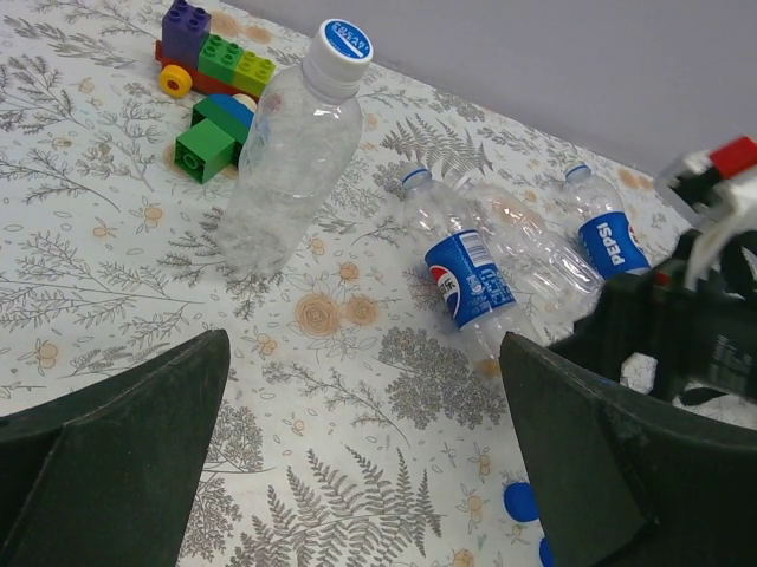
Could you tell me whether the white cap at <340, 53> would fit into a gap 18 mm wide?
No.
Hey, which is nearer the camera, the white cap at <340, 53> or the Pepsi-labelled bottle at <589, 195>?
white cap
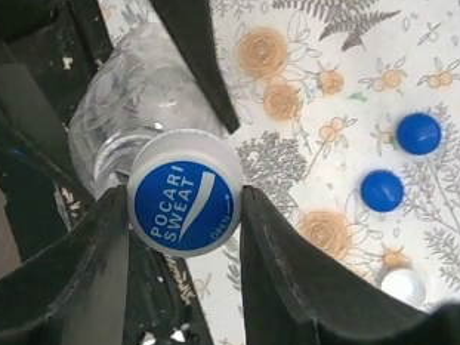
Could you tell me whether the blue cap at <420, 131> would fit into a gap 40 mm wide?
Yes.
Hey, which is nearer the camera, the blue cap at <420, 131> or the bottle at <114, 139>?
bottle
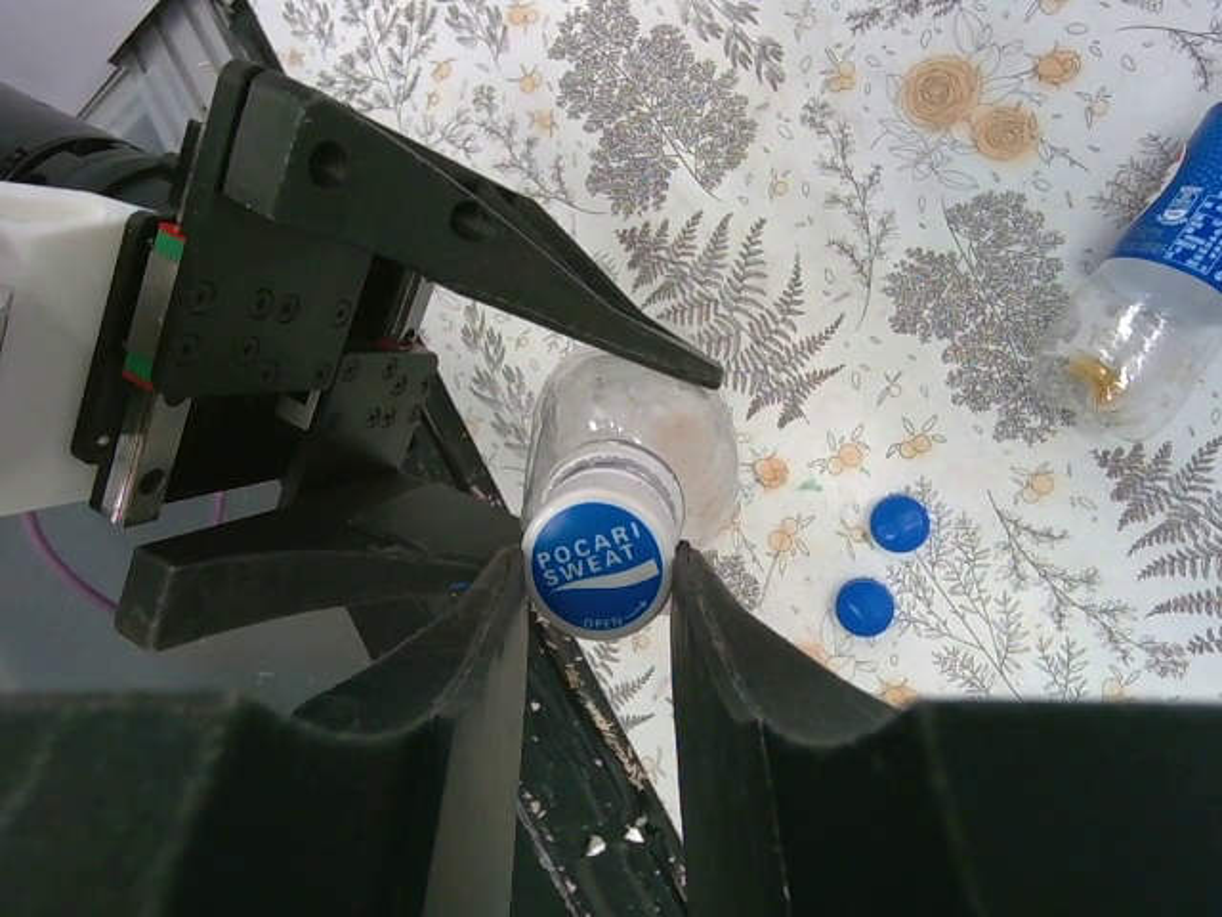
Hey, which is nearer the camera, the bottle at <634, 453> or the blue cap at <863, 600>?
bottle
